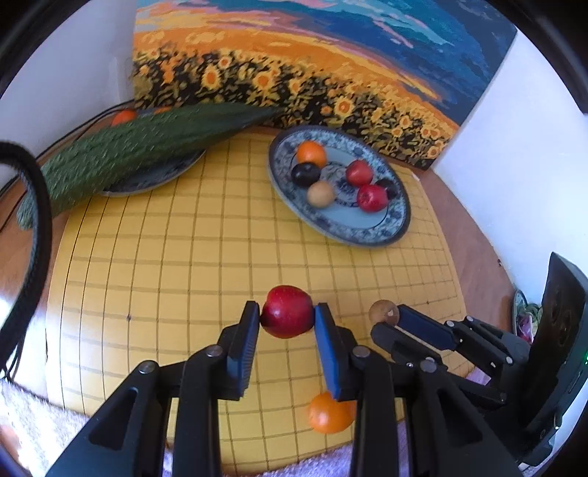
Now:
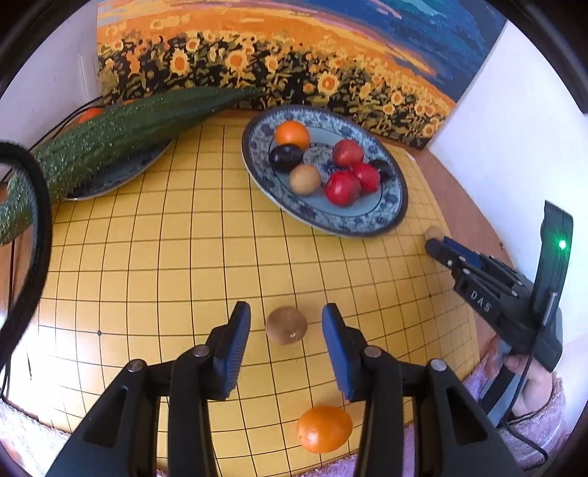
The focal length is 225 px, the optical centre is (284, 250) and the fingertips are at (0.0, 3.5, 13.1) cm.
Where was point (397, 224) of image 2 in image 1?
[400, 237]
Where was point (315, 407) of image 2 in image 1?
[323, 393]
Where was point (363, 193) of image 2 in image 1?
[371, 208]
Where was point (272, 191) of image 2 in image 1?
[293, 203]
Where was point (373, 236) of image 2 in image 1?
[379, 246]
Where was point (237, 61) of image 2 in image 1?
[263, 81]
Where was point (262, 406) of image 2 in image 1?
[277, 389]
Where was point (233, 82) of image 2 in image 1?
[258, 100]
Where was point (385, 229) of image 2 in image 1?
[389, 242]
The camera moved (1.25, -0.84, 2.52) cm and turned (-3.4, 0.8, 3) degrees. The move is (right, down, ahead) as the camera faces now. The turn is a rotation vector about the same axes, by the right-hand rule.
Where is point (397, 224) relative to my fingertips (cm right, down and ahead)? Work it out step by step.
Same point in image 1: (400, 237)
Lens distortion: small
Without the rotation = (400, 237) rotated by (3.4, -0.8, -3) degrees = (396, 218)
Shift in y = 218 − 224 = -6 px, too small to triangulate
Estimated depth ≈ 18.3 cm
Right of the camera ≈ 10.2 cm
Down from the camera ≈ -2.3 cm
Offset = (right, down, depth) − fingertips = (10.2, -2.3, 18.3) − (0.0, 3.5, 13.1) = (10.2, -5.8, 5.2) cm
If I closed now, would that point be between the fingertips? no
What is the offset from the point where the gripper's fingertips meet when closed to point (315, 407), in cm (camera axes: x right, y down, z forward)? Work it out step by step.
Same point in image 1: (323, 393)
Lens distortion: too large to triangulate
Estimated depth ≈ 11.7 cm
Right of the camera ≈ 2.0 cm
Down from the camera ≈ 10.0 cm
Offset = (right, down, depth) − fingertips = (2.0, 10.0, 11.7) − (0.0, 3.5, 13.1) = (2.0, 6.5, -1.4) cm
If I closed now, would that point be between the fingertips? no
